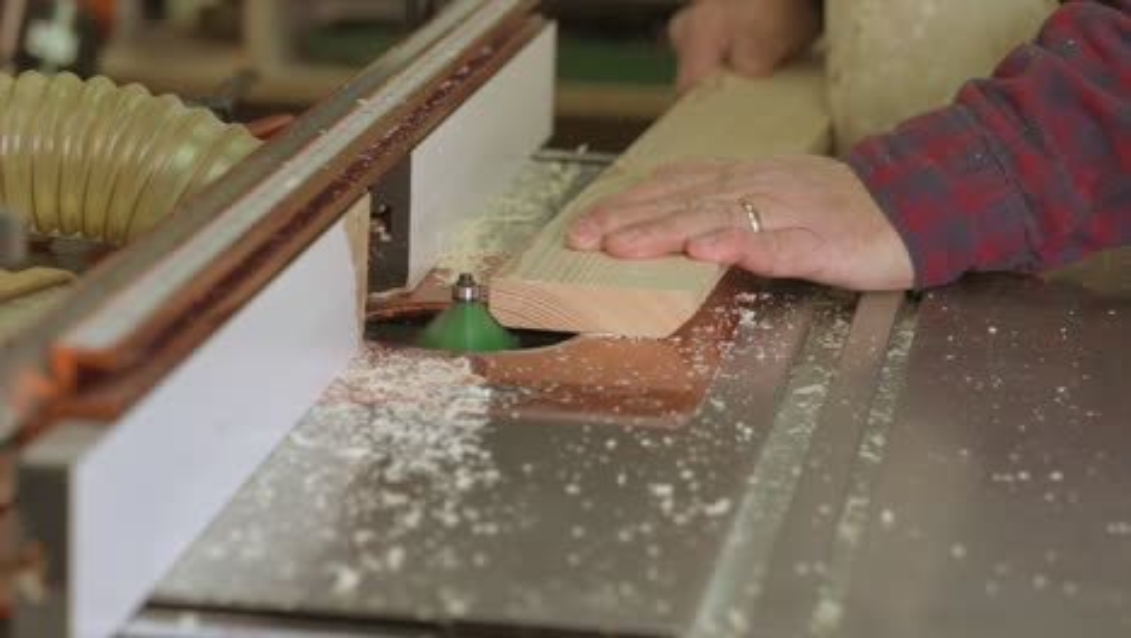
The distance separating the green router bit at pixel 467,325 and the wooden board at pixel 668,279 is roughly 10 centimeters.
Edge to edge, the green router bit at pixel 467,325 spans 4 centimeters.
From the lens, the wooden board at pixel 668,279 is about 174 centimeters away.
